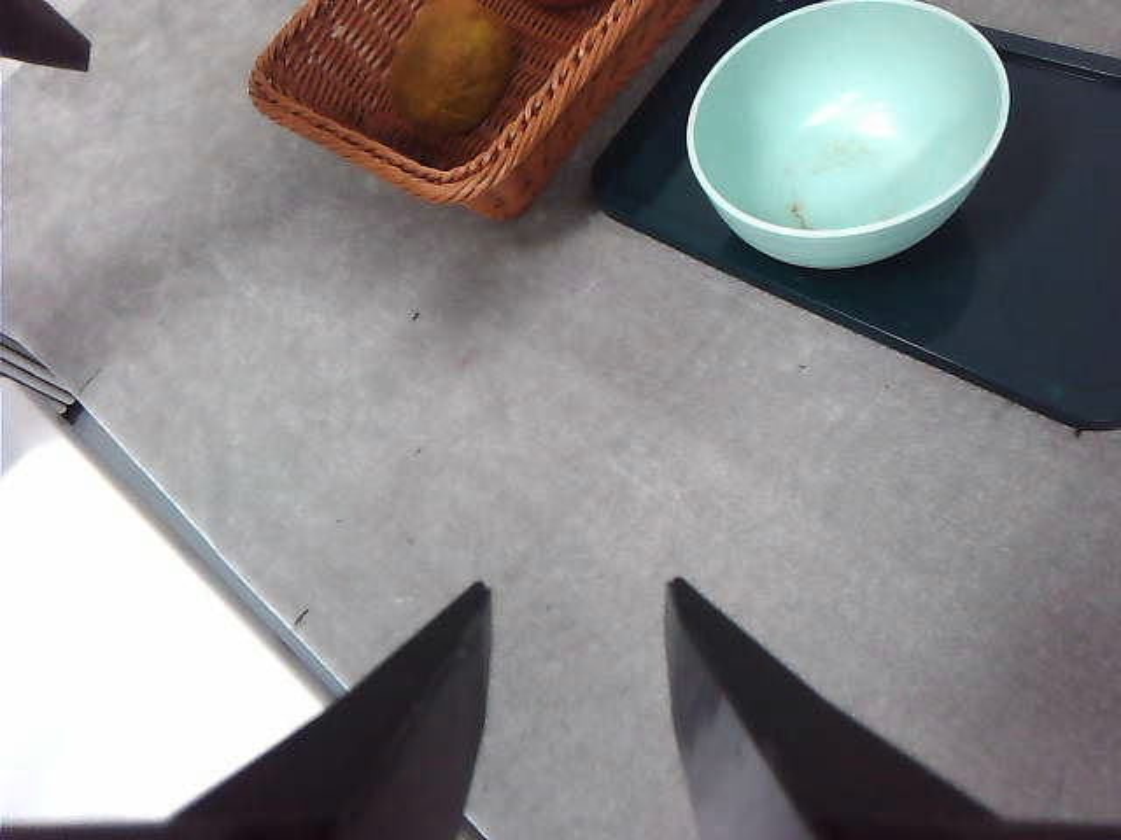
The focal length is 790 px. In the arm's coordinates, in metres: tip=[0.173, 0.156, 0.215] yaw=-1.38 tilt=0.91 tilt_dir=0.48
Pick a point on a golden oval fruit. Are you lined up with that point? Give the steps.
Golden oval fruit: pixel (451, 60)
Going straight down, the gripper lands at: (756, 743)
Offset right in the image ≈ -0.110 m
Offset up in the image ≈ 0.313 m
Image right, in the arm's axes = (cos(yaw), sin(yaw)) = (cos(-1.38), sin(-1.38)) = (0.190, -0.982)
Image up, in the arm's axes = (-sin(yaw), cos(yaw)) = (0.982, 0.190)
Move = offset right · image right + offset up · image up = -0.110 · (0.190, -0.982) + 0.313 · (0.982, 0.190) = (0.286, 0.167) m
New position = tip + move = (0.173, 0.156) + (0.286, 0.167) = (0.459, 0.323) m
Distance to move = √(0.286² + 0.167²) = 0.331 m
Lined up (within 0.02 m)? 0.331 ≥ 0.02, so no
